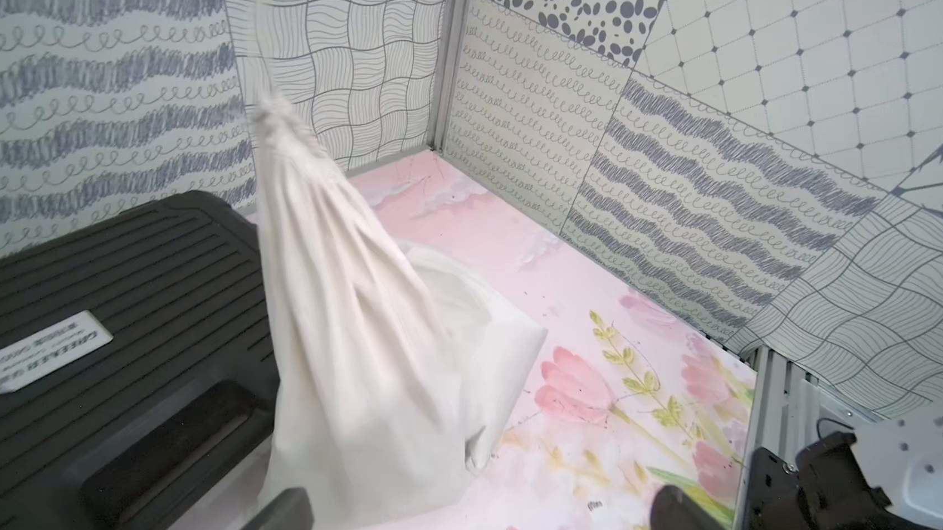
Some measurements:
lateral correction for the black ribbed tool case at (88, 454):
left
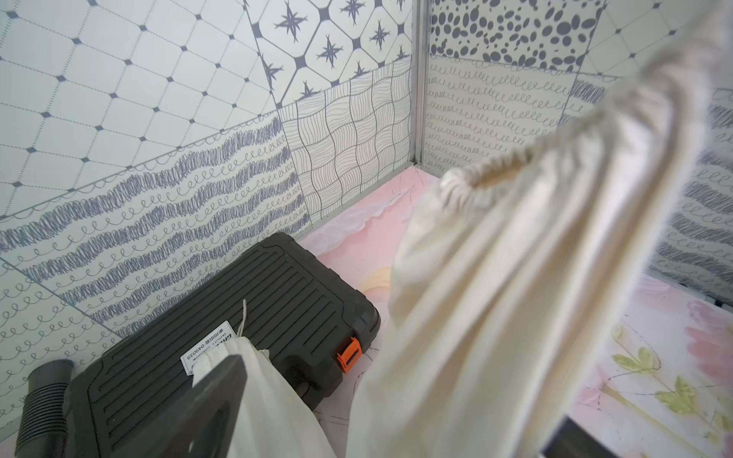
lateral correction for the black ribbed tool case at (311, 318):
left
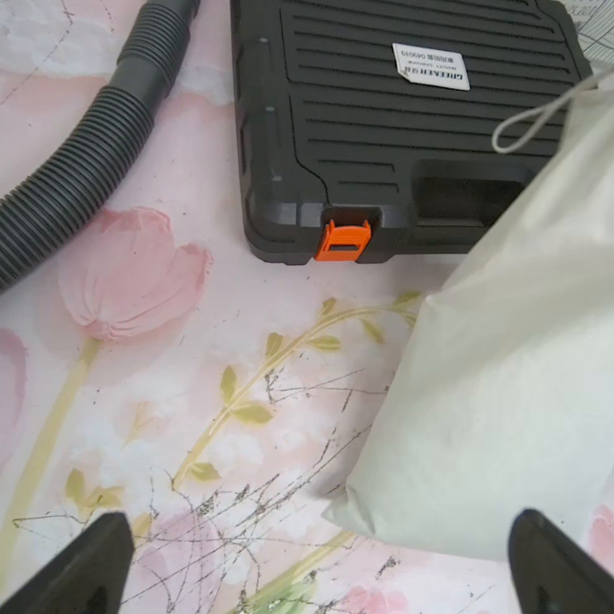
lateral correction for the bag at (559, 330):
right
